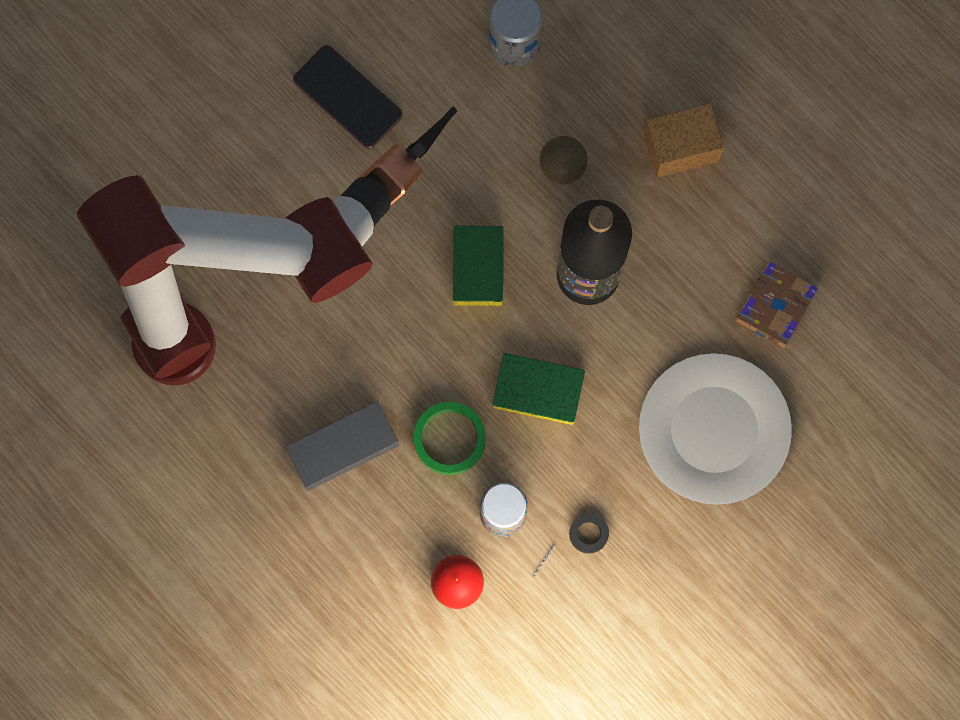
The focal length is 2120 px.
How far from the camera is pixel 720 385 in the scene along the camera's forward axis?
288.6 cm

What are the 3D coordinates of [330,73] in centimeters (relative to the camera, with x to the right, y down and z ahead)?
(-20.9, -40.1, 296.4)

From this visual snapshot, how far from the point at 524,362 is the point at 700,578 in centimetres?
37.5

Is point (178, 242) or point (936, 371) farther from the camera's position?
point (936, 371)

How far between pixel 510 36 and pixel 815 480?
73.0 cm

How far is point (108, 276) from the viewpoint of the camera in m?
2.92

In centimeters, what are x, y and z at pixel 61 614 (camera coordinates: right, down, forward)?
(-56.0, 34.1, 283.3)

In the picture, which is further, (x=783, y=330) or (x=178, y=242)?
(x=783, y=330)

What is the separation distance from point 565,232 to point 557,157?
228 millimetres

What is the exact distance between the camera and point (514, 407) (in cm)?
285.8

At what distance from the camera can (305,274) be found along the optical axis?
2434mm

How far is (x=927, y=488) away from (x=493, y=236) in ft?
2.23

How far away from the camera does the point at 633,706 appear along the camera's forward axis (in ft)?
9.22

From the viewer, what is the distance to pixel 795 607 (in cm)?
283.5

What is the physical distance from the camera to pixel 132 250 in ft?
7.54

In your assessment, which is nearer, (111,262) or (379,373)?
(111,262)

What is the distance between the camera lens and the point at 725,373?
288.3cm
